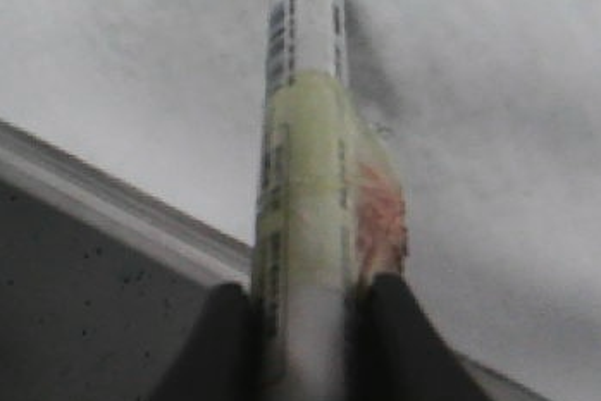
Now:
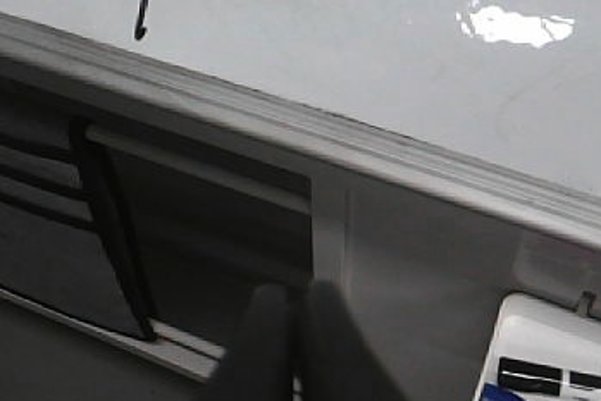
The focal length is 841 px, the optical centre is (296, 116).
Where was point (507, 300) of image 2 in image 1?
out of view
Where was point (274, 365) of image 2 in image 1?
on the gripper
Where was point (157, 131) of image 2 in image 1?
hidden
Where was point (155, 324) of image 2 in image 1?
hidden
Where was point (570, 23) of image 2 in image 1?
out of view
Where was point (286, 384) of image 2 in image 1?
on the gripper
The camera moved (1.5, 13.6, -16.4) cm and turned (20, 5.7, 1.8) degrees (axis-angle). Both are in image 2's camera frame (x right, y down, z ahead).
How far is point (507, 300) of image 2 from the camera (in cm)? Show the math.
In image 1: out of view, so can't triangulate
Estimated depth ~ 44.5 cm
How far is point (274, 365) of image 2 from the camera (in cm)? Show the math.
In image 1: it moves with the camera, so can't triangulate
Estimated depth ~ 8.9 cm
